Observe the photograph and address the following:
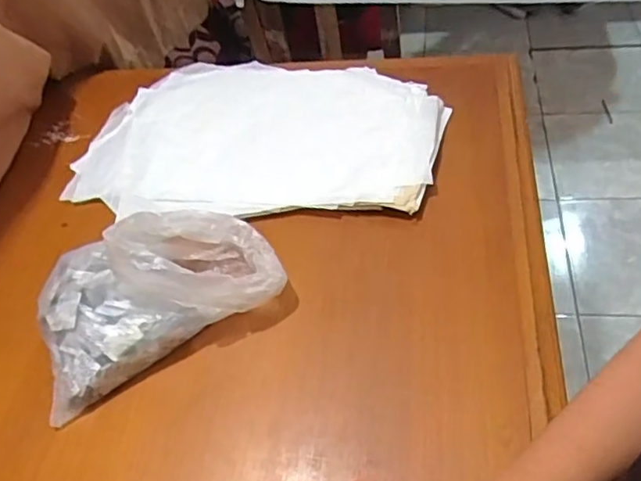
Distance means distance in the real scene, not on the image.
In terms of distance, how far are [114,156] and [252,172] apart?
0.234 meters

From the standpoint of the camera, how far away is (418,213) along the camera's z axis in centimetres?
75.4

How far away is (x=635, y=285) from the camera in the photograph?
1.542m

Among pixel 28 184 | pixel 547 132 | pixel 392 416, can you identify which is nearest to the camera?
pixel 392 416

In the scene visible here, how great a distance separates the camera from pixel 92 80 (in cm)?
109.5

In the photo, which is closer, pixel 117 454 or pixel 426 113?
pixel 117 454

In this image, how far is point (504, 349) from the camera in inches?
24.63

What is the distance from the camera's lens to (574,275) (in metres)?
1.581

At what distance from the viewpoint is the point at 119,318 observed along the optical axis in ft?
2.186

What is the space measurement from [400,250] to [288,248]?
13.4 cm

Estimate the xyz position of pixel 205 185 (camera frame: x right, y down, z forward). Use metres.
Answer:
(-0.151, -0.073, 0.830)

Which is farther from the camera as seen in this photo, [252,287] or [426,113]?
[426,113]

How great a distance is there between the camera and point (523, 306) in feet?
2.159

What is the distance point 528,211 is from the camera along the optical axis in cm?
73.3

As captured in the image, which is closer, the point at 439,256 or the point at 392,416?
the point at 392,416

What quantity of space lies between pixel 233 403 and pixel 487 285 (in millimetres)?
302

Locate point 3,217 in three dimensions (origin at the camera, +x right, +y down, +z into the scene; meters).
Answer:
(-0.448, -0.033, 0.908)

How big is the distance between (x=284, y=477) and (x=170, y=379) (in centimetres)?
17.2

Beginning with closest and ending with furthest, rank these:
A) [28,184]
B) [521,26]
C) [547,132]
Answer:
[28,184] < [547,132] < [521,26]

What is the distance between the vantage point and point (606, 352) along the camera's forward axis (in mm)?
1405

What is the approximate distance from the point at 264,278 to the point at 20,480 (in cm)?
30.2

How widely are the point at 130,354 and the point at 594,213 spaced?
148.9cm

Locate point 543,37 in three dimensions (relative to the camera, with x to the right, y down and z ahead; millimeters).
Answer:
(868, -790, 2316)
